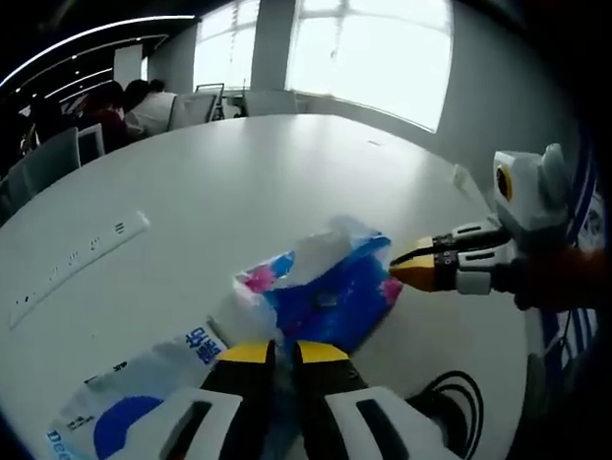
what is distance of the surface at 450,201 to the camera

38.7 centimetres

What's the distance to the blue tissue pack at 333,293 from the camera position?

14.3 centimetres

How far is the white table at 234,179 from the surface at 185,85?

399.8 centimetres

